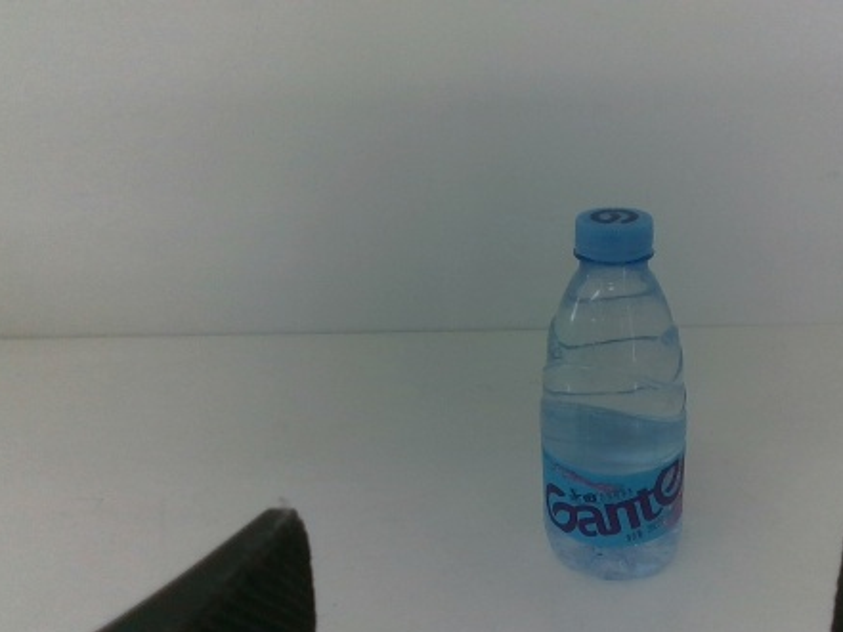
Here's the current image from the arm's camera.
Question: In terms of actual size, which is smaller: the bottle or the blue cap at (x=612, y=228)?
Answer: the blue cap

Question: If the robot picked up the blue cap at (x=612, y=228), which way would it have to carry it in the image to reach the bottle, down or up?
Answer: down

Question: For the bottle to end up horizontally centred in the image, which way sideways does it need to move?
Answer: left

